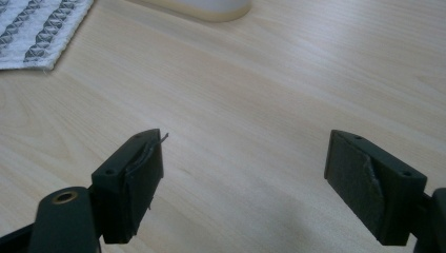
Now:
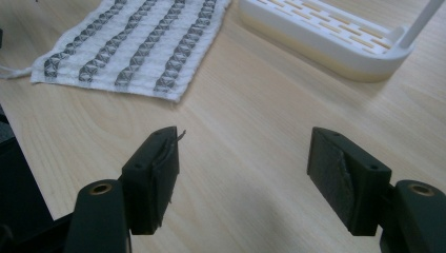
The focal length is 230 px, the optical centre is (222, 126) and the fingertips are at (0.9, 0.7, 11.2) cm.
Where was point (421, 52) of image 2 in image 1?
out of view
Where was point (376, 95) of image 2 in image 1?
[233, 29]
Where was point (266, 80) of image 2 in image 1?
[136, 35]
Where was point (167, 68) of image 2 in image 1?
[38, 41]
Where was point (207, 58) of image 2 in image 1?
[82, 28]
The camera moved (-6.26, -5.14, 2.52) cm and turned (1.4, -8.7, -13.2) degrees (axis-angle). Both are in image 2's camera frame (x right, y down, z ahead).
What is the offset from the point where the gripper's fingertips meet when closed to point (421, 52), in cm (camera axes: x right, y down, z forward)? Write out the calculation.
In image 1: out of view, so can't triangulate
Depth by eye: about 21.2 cm
Right of the camera: about 18.5 cm
Down from the camera: about -6.9 cm
Offset = (right, down, depth) - fingertips = (18.5, -6.9, 21.2) - (0.9, 0.7, 11.2) = (17.6, -7.6, 10.0) cm
If I closed now, would that point be between the fingertips? no
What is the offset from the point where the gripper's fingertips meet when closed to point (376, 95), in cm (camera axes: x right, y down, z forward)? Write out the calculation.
In image 1: (233, 29)
Lens distortion: small
Corrected for the turn = (233, 29) rotated by (-1.4, 8.7, 13.2) degrees = (290, 42)
Parallax in x = 290 - 376 = -86 px
Pixels from centre = 290 - 222 = 68 px
Depth = (focal length * move right - pixels from centre * move ahead) / parallax = (230 * (-6.26) - 68 * 2.52) / (-86) = (-1439.8 - 171.36) / (-86) = -1611.16 / (-86) = 18.7 cm
Right of the camera = (x - centre x) * depth / focal length = (376 - 222) * 18.7 / 230 = 12.5 cm
Down from the camera = (y - centre y) * depth / focal length = (95 - 126) * 18.7 / 230 = -2.5 cm
Offset = (right, down, depth) - fingertips = (12.5, -2.5, 18.7) - (0.9, 0.7, 11.2) = (11.6, -3.2, 7.5) cm
If I closed now, would that point be between the fingertips? no
